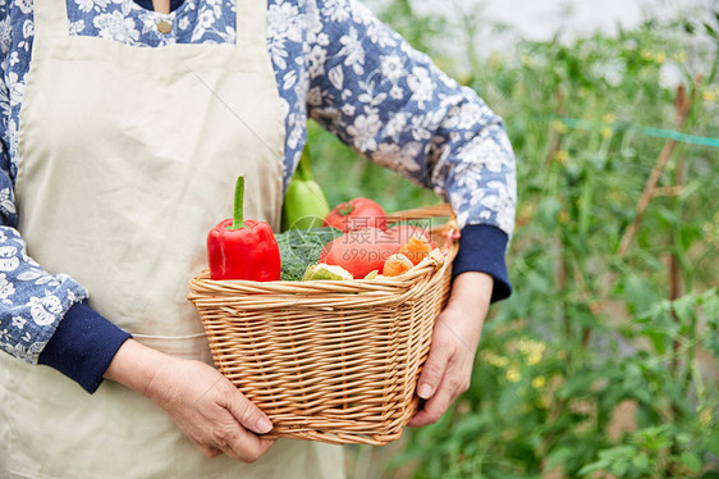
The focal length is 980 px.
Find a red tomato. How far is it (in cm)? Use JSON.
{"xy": [361, 251], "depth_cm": 118.9}
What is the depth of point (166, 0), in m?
1.22
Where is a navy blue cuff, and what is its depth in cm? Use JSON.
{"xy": [83, 346], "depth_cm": 113.6}
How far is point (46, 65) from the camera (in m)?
1.16
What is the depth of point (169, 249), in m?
1.20
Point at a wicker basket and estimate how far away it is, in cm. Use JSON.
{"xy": [329, 343], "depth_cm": 113.3}
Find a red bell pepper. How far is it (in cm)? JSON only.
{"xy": [243, 246], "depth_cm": 112.1}
